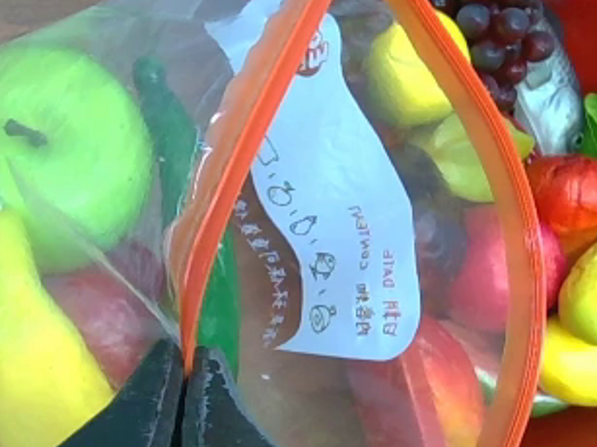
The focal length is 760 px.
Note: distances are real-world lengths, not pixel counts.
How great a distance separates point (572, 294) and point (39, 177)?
31.5cm

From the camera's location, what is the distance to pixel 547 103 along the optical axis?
1.723ft

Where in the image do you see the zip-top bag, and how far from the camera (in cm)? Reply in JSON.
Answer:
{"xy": [345, 249], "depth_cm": 19.8}

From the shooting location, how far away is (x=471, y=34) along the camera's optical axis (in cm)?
46.2

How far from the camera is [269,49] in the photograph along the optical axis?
150 millimetres

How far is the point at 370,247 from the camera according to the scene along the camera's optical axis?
7.91 inches

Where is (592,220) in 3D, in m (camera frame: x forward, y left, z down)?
(0.468, -0.174, -0.002)

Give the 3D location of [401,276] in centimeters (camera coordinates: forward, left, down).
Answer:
(20.5, -2.7, 1.4)

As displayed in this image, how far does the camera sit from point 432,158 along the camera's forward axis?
0.685 feet

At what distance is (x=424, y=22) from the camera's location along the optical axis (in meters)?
0.189

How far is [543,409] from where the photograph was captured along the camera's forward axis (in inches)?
18.60

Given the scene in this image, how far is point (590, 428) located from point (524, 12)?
252 millimetres

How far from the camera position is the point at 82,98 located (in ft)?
0.786
